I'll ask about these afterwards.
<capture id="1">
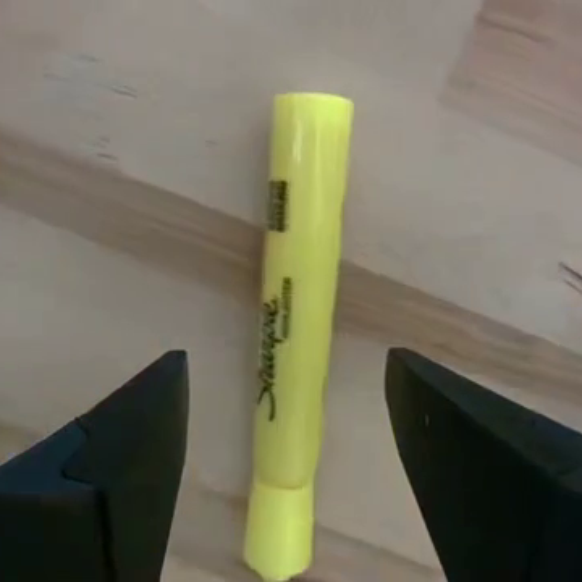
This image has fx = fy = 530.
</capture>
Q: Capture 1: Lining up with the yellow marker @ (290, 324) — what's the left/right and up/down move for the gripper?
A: Getting the TCP in line with the yellow marker @ (290, 324) takes 1 millimeter to the left and 3 millimeters up.
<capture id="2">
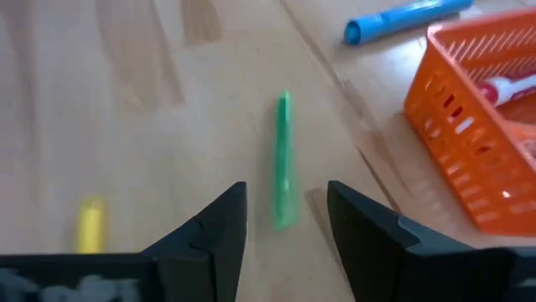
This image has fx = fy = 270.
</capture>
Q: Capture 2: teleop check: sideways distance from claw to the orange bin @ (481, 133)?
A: Measured left/right from the fingertips, the orange bin @ (481, 133) sits 88 millimeters to the right.
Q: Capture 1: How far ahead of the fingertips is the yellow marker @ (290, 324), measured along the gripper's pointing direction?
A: The yellow marker @ (290, 324) lies ahead of the gripper tips, along the gripper axis, by 19 millimeters.
